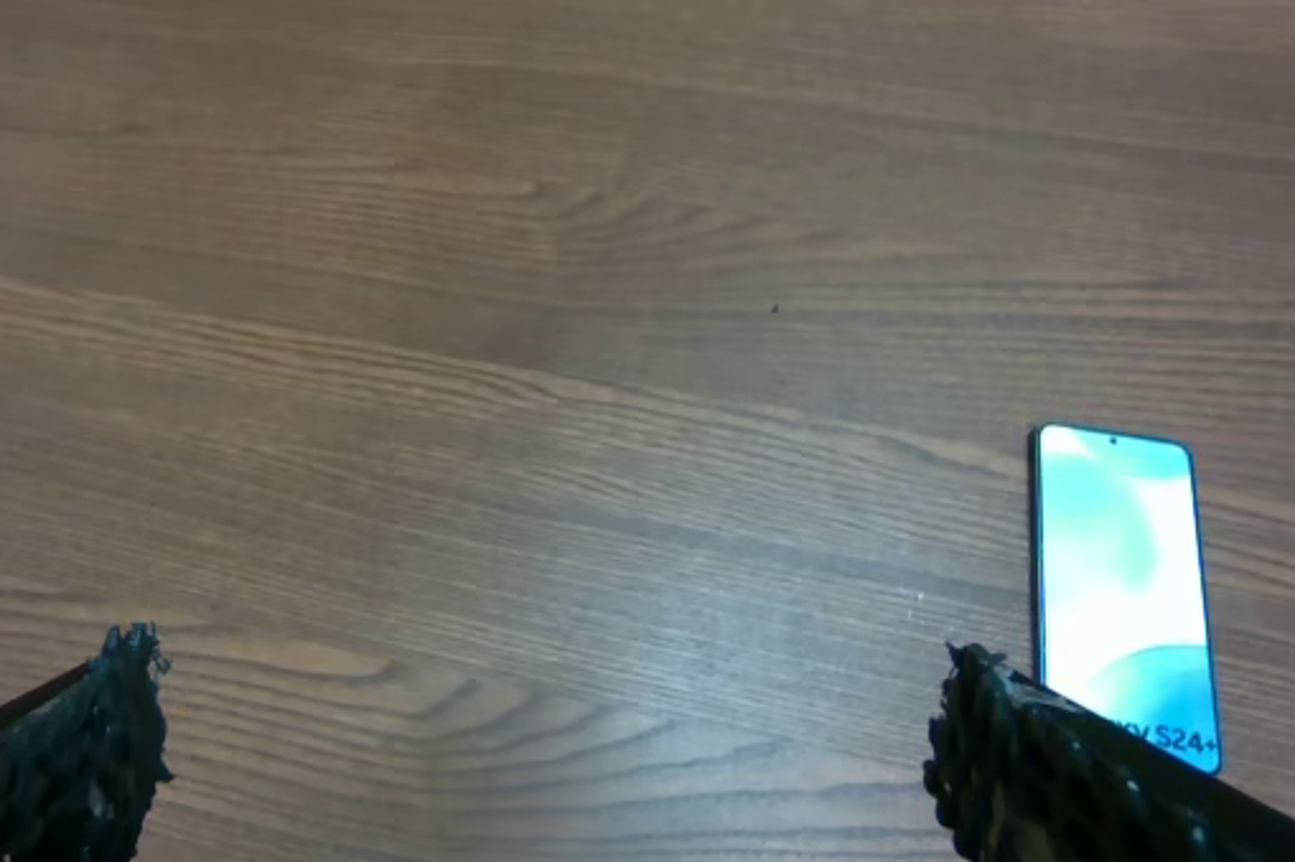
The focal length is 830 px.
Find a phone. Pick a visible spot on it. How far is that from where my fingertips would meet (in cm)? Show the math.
Where the fingertips would meet: pixel (551, 699), depth ≈ 9.5 cm
Phone: pixel (1120, 583), depth ≈ 39.1 cm
Ahead = object depth - fingertip depth = 39.1 - 9.5 = 29.6 cm
Right of the fingertips ≈ 26.8 cm
Down from the fingertips ≈ 5.1 cm
Straight-line distance = √(ahead² + right² + down²) = √(29.6² + 26.8² + 5.1²) = 40.3 cm
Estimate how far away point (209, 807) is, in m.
0.372
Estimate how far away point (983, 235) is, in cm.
47.4
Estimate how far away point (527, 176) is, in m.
0.499
